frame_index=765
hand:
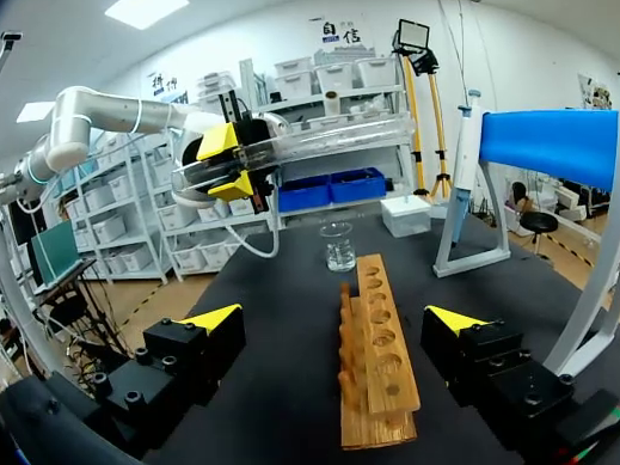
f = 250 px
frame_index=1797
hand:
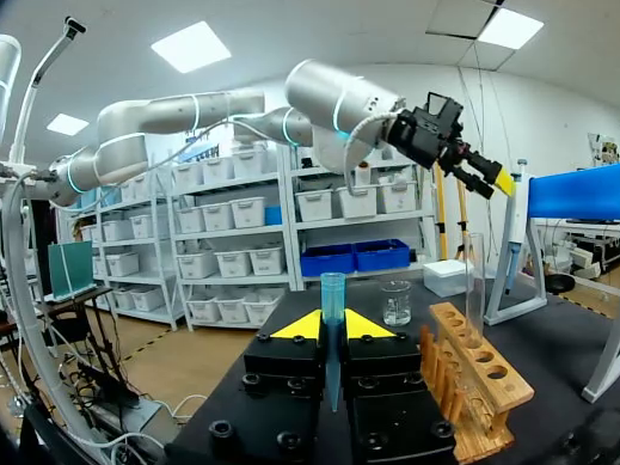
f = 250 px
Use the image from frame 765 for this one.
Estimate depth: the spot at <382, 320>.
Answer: Its depth is about 22.7 cm.
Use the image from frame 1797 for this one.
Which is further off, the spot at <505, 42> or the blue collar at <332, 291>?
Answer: The spot at <505, 42> is further away.
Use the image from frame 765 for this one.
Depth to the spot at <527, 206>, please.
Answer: Depth: 158.3 cm.
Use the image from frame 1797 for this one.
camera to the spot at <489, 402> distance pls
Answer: That's 12.9 cm.
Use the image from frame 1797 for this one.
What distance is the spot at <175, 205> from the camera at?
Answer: 250.9 cm from the camera.
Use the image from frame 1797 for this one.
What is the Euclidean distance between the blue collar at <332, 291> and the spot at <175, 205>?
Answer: Around 285.2 cm.
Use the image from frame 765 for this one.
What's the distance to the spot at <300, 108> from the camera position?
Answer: That's 202.4 cm.
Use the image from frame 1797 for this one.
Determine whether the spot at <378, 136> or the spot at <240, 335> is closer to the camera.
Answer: Pretty sure it's the spot at <378, 136>.
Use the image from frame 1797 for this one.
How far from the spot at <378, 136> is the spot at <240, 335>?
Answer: The distance is about 219.4 cm.
